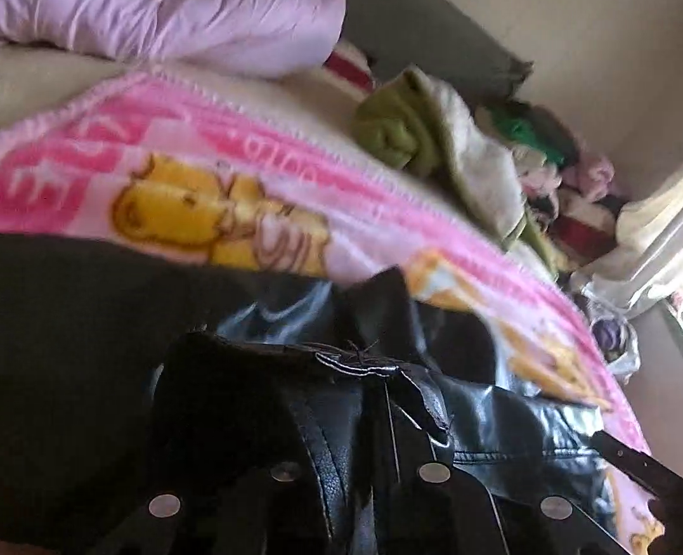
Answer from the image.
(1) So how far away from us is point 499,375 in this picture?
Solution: 33.3 cm.
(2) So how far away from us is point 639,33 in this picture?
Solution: 159.8 cm.
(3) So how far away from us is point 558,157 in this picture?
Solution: 155.2 cm.
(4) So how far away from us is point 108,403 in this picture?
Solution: 13.9 cm.
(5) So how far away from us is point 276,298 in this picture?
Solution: 24.4 cm.
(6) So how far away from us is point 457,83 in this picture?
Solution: 172.4 cm.
